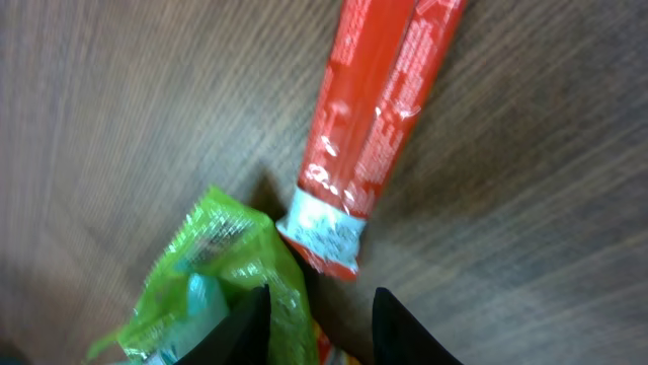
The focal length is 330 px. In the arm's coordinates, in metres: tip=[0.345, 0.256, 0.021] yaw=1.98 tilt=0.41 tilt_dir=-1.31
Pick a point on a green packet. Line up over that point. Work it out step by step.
Green packet: at (226, 247)
Spot straight below the gripper: (344, 264)
Offset right in the image ≈ -0.049 m
Offset up in the image ≈ -0.005 m, after correcting for the viewing angle (in raw pixels, the point is above the landing spot)
Image right, in the arm's axes = (cos(yaw), sin(yaw)) = (cos(1.98), sin(1.98)) = (-0.398, 0.917)
Image up, in the arm's axes = (-sin(yaw), cos(yaw)) = (-0.917, -0.398)
Move = offset right * image right + offset up * image up = -0.049 * (-0.398, 0.917) + (-0.005) * (-0.917, -0.398) = (0.024, -0.043) m
Goal = tip + move = (0.345, 0.256) + (0.024, -0.043) = (0.369, 0.213) m
Distance to move = sqrt(0.024^2 + (-0.043)^2) = 0.049 m
Already lined up (within 0.02 m)? 0.049 >= 0.02, so no
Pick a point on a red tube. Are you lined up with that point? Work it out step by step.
Red tube: at (395, 33)
Spot straight below the gripper: (344, 264)
Offset right in the image ≈ 0.011 m
Offset up in the image ≈ 0.071 m
Image right, in the arm's axes = (cos(yaw), sin(yaw)) = (cos(1.98), sin(1.98)) = (-0.398, 0.917)
Image up, in the arm's axes = (-sin(yaw), cos(yaw)) = (-0.917, -0.398)
Move = offset right * image right + offset up * image up = 0.011 * (-0.398, 0.917) + 0.071 * (-0.917, -0.398) = (-0.069, -0.018) m
Goal = tip + move = (0.345, 0.256) + (-0.069, -0.018) = (0.276, 0.238) m
Distance to move = sqrt((-0.069)^2 + (-0.018)^2) = 0.071 m
Lined up (within 0.02 m)? 0.071 >= 0.02, so no
